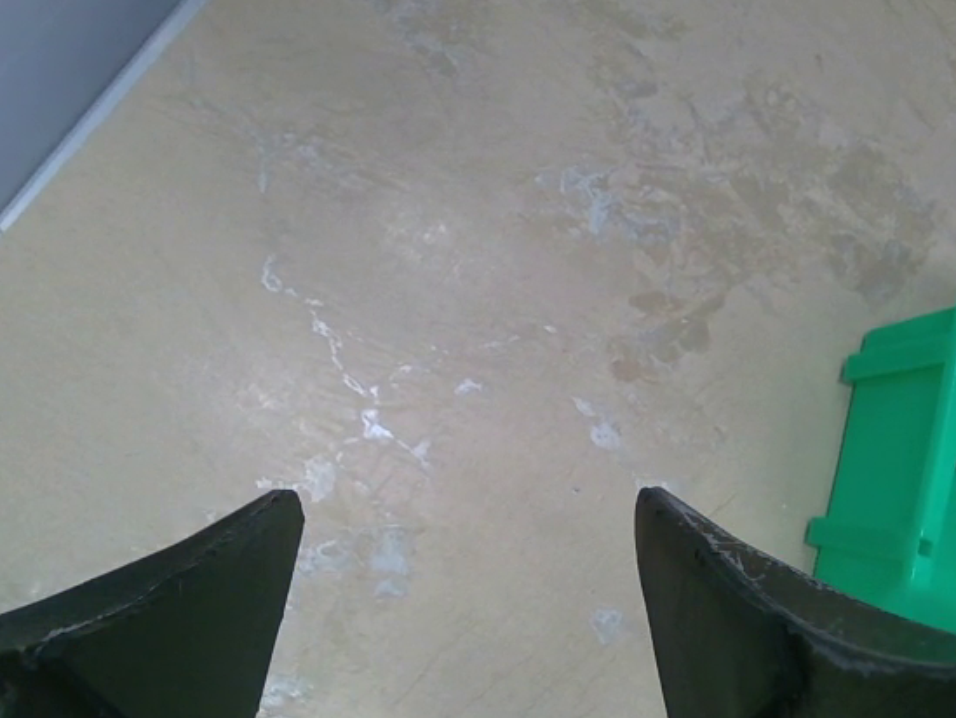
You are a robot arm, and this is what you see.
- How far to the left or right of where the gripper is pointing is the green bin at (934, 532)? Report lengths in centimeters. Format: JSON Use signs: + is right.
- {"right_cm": 18.7}
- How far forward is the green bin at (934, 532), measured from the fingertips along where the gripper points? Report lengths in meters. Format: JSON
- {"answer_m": 0.061}
